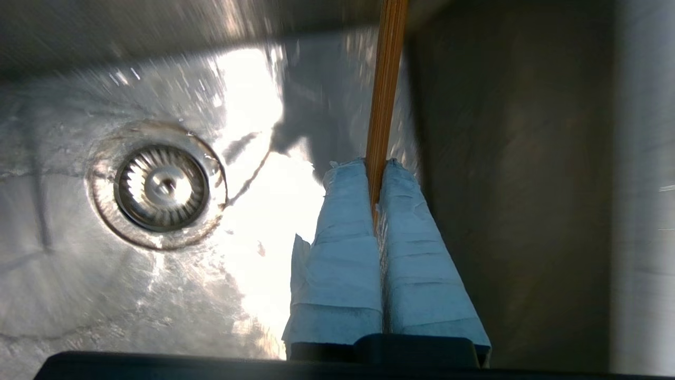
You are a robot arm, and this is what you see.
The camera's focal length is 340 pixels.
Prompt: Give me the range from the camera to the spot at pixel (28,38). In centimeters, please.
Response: 25.5 cm

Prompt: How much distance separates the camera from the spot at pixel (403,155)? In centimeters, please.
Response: 32.4 cm

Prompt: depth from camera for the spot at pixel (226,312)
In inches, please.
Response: 13.3 in

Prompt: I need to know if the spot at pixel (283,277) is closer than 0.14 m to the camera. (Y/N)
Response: N

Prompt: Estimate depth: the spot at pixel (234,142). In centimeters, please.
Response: 31.8 cm

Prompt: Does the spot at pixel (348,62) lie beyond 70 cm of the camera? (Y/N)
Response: N

